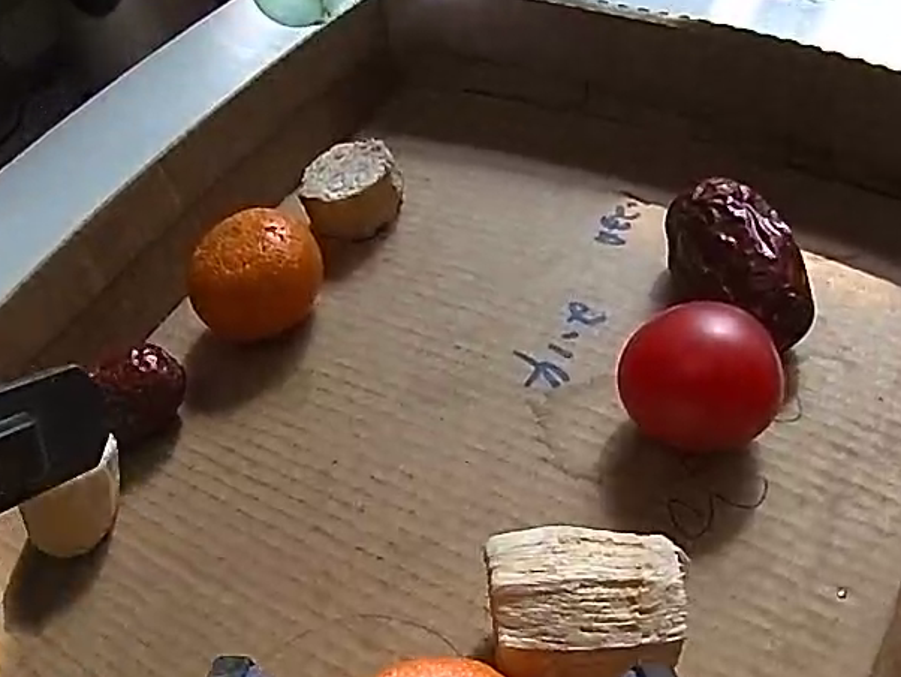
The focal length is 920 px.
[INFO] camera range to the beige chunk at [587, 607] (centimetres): 14
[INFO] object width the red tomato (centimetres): 3
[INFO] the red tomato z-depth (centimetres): 17
